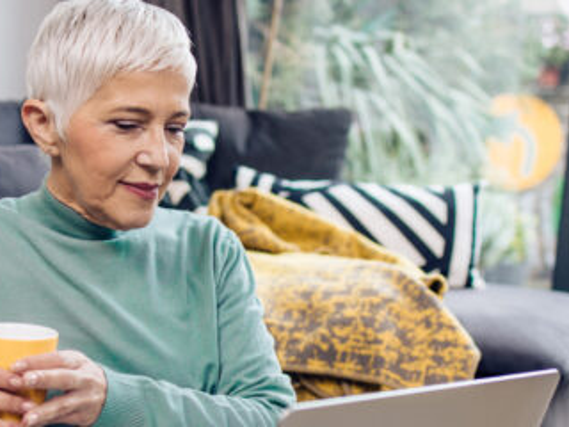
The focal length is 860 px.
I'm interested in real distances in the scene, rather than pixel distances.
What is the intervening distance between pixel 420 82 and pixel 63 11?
223 cm

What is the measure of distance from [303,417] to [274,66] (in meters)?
2.71

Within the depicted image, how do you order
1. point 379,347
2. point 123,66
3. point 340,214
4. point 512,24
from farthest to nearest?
point 512,24 → point 340,214 → point 379,347 → point 123,66

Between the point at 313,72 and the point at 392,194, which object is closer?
the point at 392,194

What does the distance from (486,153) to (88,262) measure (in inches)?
87.6

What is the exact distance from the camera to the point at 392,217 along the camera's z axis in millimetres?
2290

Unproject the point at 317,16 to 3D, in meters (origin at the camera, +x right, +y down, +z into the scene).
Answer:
(0.12, -0.71, 3.14)

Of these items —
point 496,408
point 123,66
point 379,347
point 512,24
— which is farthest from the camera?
point 512,24

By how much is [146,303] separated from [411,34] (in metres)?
2.26

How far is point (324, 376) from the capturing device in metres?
1.59

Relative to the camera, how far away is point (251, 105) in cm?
319

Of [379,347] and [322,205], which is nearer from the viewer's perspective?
[379,347]

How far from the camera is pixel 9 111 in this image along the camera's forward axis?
226 centimetres

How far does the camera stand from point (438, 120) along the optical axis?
3033 millimetres

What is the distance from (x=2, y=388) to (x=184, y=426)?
23 cm

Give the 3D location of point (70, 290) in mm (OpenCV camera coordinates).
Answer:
(-241, 87, 956)

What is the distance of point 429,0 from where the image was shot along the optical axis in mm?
3019

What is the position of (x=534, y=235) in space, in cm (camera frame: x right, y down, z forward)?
(83, 7, 295)

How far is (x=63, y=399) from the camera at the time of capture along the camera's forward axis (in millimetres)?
722

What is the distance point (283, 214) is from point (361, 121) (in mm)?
1107

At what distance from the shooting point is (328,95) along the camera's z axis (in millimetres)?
3140

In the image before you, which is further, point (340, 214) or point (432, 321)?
point (340, 214)

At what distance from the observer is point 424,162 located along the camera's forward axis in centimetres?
306
